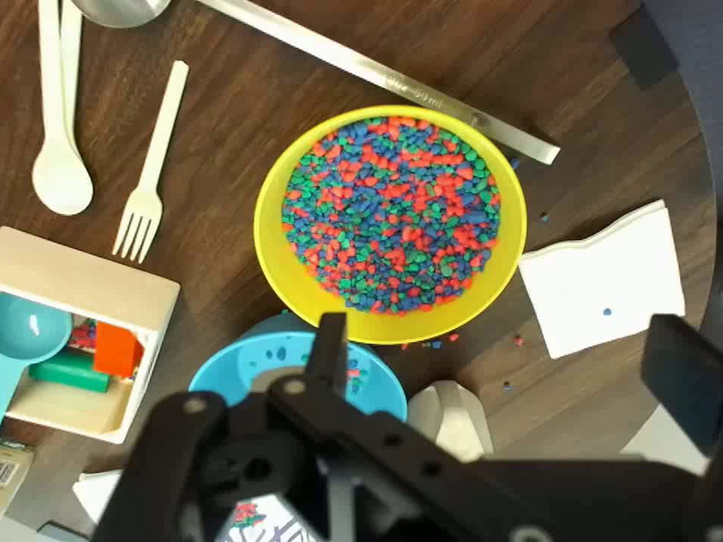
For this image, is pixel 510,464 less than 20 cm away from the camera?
Yep
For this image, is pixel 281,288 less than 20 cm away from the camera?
Nope
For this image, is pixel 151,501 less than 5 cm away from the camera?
Nope
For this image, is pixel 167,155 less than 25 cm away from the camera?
Nope
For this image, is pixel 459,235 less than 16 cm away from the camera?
Nope
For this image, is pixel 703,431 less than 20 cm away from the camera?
Yep
